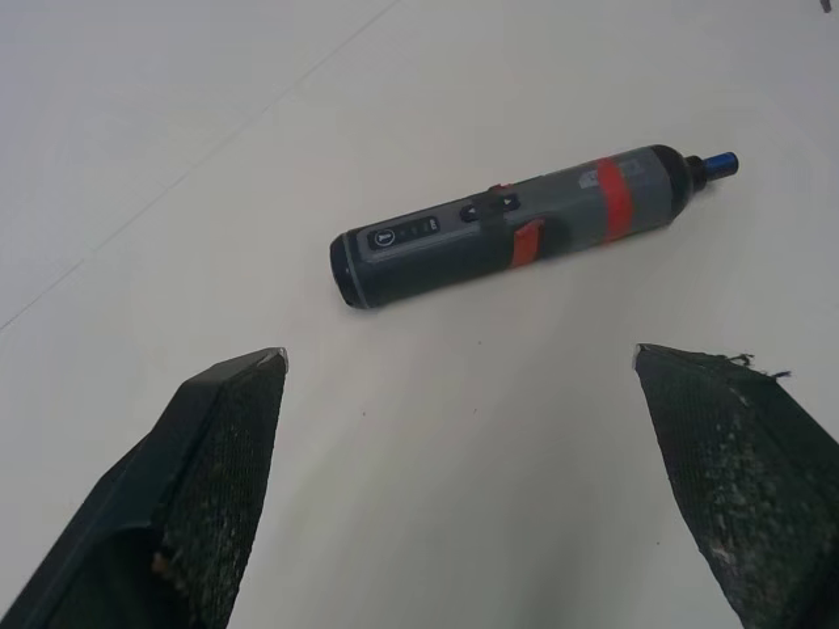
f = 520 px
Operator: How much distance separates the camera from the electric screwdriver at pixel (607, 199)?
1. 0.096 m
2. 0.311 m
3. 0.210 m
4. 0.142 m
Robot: 3
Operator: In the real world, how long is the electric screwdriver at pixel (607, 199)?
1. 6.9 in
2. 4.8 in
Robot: 1
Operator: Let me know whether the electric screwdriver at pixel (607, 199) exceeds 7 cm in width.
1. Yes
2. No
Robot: 2
